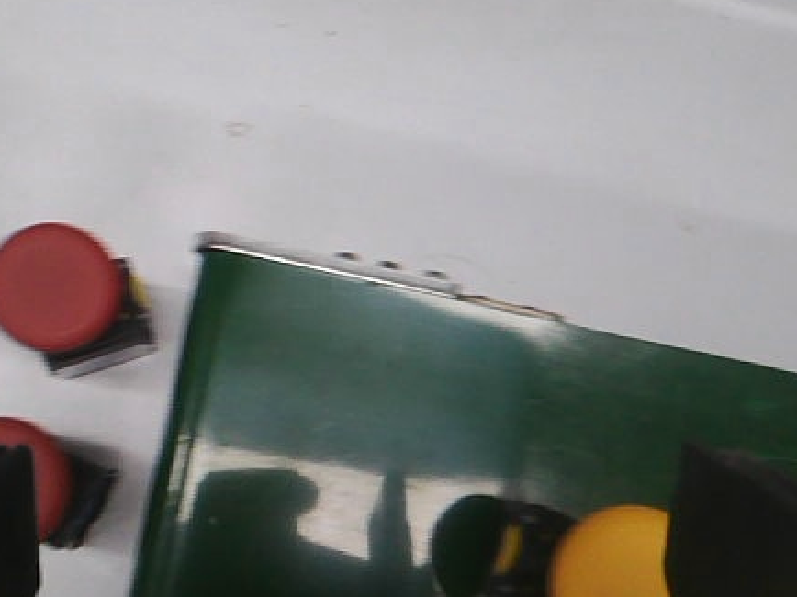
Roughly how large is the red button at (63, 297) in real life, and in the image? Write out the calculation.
Real size: about 4.0 cm
Edge pixels: (6, 241), (100, 334)
Apparent size = sqrt((100 - 6)^2 + (334 - 241)^2) = 132 px
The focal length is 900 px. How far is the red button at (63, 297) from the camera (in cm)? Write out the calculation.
Distance from the camera = focal length * real size / apparent size = 900 * 4.0 / 132 = 27.3 cm
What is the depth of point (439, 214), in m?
0.351
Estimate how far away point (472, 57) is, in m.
0.374
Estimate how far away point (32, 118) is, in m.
0.347
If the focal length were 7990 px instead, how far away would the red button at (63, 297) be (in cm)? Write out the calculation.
Distance from the camera = focal length * real size / apparent size = 7990 * 4.0 / 132 = 242.1 cm
